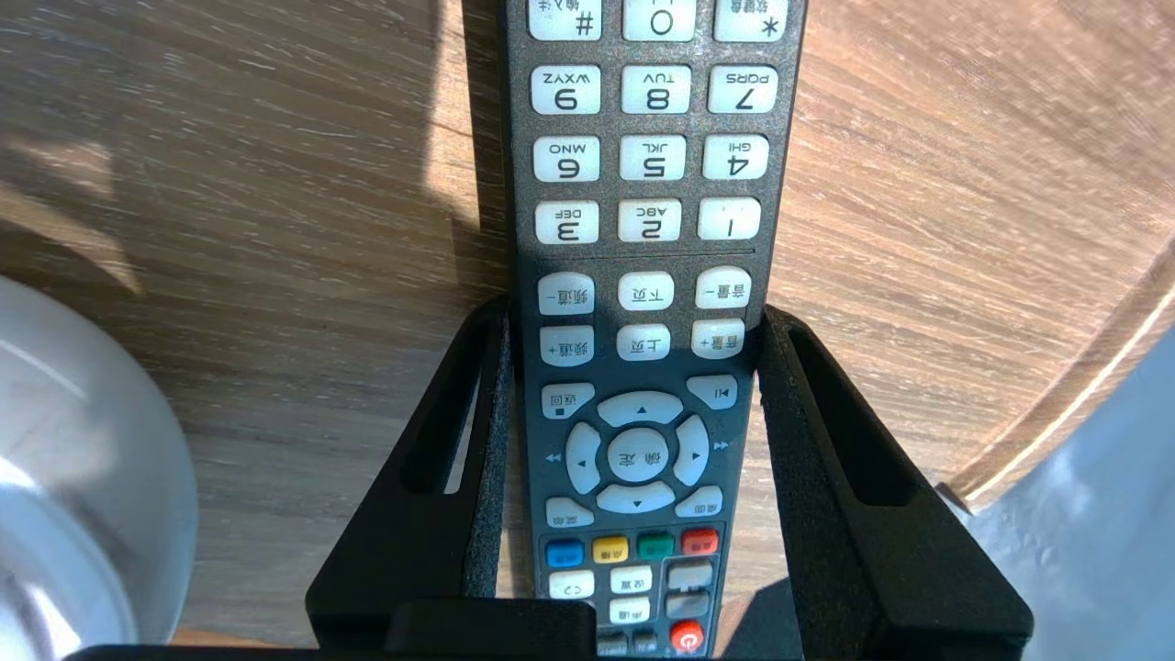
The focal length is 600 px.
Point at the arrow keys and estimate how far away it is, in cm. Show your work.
Location: (637, 498)
Opposite edges: (596, 500), (673, 496)
Size in pixels = √((673 - 596)² + (500 - 496)²) = 77 px
True size ≈ 1.8 cm
Depth = focal length · true size / size in pixels = 600 · 1.8 / 77 = 14.0 cm
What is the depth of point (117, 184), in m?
0.102
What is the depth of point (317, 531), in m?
0.140
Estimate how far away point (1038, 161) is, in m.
0.164
